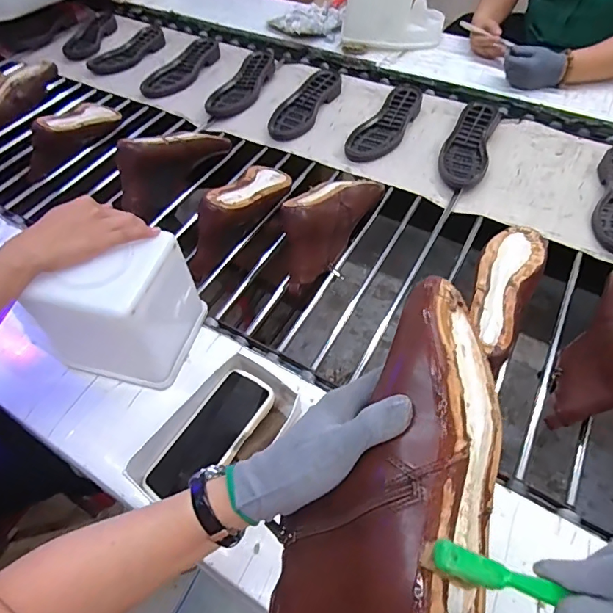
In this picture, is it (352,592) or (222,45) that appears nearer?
(352,592)

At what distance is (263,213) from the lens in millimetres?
822

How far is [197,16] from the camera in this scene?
1.42m

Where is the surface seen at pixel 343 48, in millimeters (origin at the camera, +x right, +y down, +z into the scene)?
(97, -681, 1187)

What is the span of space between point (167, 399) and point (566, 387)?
52.0 centimetres

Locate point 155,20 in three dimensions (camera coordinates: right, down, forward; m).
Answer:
(-0.485, -0.918, 1.438)

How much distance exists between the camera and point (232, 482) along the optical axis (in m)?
0.31

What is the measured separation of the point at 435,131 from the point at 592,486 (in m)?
0.75

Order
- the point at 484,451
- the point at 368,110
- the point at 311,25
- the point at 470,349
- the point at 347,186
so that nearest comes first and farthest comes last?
the point at 484,451 < the point at 470,349 < the point at 347,186 < the point at 368,110 < the point at 311,25

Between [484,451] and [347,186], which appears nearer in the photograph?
[484,451]

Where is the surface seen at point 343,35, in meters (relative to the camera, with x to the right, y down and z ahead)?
(0.099, -0.715, 1.186)

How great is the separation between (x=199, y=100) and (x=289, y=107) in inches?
9.79

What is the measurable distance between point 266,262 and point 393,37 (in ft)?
2.55

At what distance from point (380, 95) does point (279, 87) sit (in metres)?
0.26

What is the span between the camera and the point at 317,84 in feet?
3.56

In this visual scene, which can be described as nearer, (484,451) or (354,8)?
(484,451)

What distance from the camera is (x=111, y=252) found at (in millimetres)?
515

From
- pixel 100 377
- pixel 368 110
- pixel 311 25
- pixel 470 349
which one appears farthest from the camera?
pixel 311 25

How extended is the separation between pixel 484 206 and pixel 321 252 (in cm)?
35.0

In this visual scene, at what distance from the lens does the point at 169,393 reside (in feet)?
1.95

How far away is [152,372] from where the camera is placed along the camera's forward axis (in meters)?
0.57

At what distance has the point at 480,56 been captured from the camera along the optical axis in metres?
1.13

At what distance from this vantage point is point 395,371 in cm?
31.8
